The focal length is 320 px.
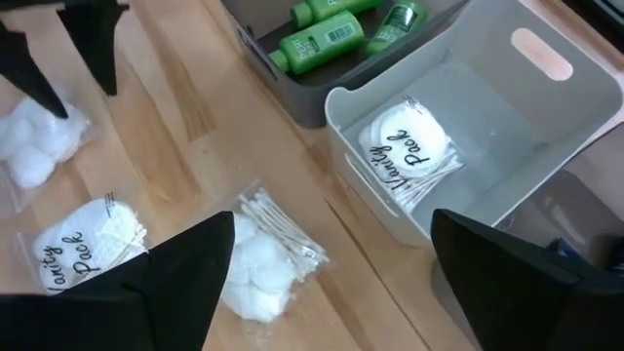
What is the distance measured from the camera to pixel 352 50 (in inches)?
12.64

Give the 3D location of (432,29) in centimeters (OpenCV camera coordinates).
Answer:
(9.9, -11.9, 25.9)

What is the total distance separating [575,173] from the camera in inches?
11.39

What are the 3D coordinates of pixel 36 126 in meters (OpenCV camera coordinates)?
(-0.243, -0.043, 0.279)

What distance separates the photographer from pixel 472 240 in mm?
91

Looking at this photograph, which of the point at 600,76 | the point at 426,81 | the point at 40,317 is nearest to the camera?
the point at 40,317

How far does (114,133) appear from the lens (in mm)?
301

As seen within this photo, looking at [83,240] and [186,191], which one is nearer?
[83,240]

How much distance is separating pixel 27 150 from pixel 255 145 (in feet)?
0.648

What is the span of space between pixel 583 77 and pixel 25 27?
1.750ft

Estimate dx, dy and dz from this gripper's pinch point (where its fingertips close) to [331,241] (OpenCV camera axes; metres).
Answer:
(0.007, 0.038, 0.164)

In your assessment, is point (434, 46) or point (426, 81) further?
point (426, 81)

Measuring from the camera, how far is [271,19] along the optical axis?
0.322 meters

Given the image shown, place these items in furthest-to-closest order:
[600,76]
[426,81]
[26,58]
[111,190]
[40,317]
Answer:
[426,81]
[111,190]
[600,76]
[26,58]
[40,317]

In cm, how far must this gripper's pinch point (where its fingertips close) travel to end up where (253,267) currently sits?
15.0

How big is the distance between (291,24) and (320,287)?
0.263 meters

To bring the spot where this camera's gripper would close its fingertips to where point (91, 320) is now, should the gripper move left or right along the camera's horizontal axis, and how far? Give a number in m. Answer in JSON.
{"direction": "left", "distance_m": 0.043}

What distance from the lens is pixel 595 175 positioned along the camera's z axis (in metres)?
0.285

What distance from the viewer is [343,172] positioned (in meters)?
0.276

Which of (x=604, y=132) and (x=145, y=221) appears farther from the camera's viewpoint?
(x=145, y=221)

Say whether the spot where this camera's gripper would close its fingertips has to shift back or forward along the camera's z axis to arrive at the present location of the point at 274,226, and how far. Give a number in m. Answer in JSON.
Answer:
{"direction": "forward", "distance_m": 0.153}

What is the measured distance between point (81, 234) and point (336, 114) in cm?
22.0

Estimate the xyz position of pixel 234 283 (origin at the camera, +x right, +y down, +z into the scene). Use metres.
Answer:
(-0.057, 0.080, 0.236)

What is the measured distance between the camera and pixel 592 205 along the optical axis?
283 millimetres

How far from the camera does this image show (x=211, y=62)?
32.8 cm

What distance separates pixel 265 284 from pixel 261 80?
0.198 m

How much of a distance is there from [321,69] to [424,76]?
0.104m
